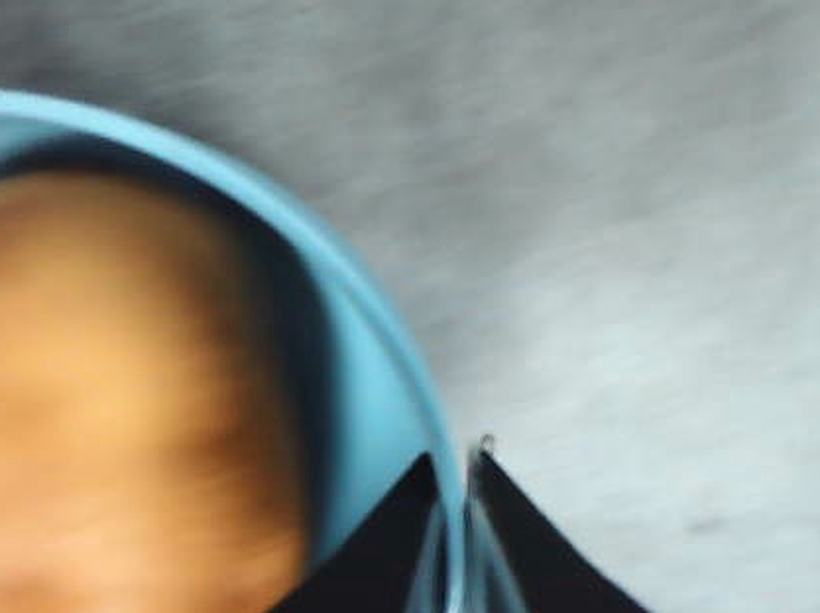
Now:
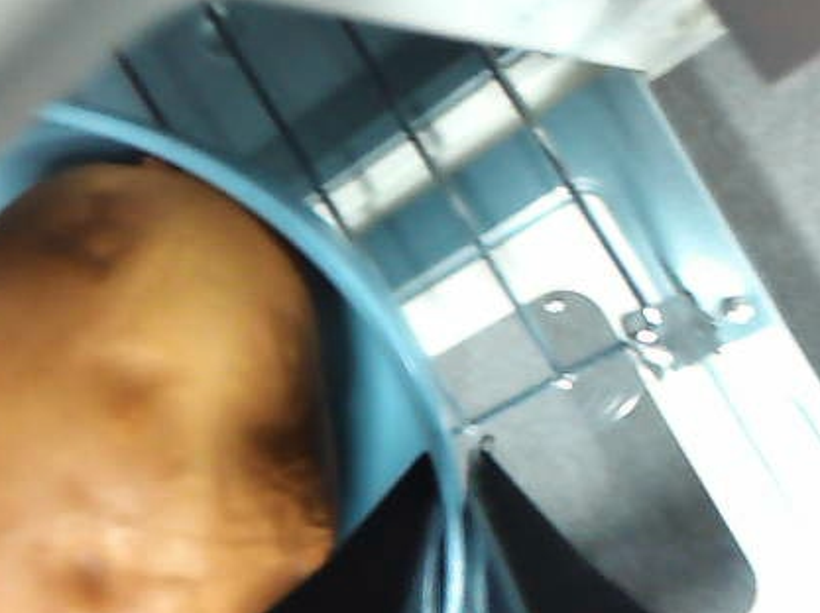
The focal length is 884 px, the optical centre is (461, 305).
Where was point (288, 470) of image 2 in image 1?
moved
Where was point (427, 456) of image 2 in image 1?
on the gripper
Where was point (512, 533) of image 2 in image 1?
on the gripper
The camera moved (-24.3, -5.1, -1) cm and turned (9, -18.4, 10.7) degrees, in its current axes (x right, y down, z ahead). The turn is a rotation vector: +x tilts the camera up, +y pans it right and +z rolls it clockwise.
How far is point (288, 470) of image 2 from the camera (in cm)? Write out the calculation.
Match in image 1: it moved, so can't triangulate
Estimated depth ≈ 13.4 cm
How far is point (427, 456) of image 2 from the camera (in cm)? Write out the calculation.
Match in image 1: it moves with the camera, so can't triangulate
Estimated depth ≈ 12.6 cm
